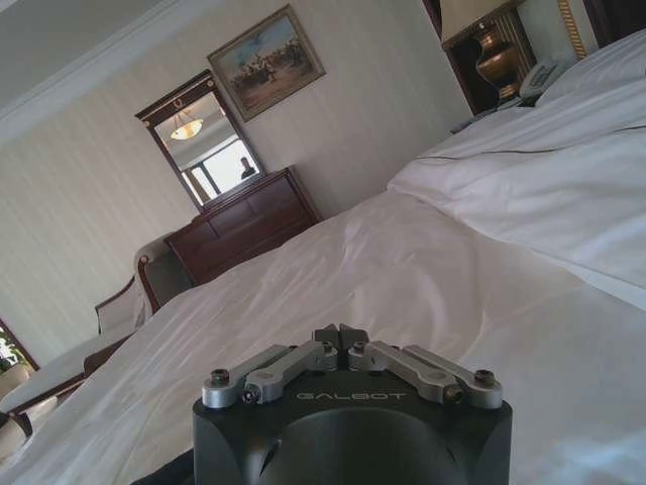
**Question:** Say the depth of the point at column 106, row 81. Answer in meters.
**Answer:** 3.21

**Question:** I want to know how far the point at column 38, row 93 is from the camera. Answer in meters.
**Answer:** 3.18

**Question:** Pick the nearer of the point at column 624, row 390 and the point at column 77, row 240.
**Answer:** point at column 624, row 390

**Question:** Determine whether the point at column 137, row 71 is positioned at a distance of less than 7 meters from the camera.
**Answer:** yes

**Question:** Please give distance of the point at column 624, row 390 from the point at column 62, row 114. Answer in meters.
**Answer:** 4.00

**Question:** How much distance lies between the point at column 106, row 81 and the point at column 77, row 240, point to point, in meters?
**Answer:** 1.41

